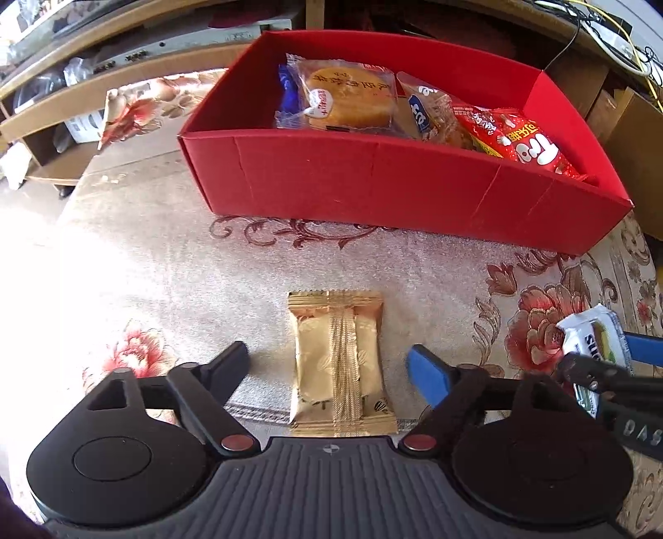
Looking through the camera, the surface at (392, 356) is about 0.15 meters away.
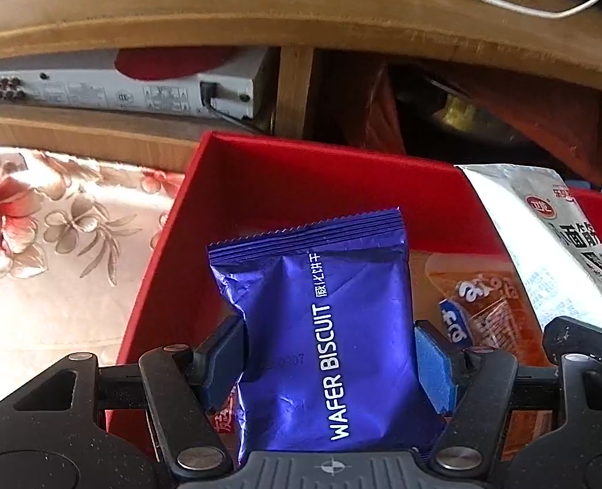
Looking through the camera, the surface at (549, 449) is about 0.06 meters away.
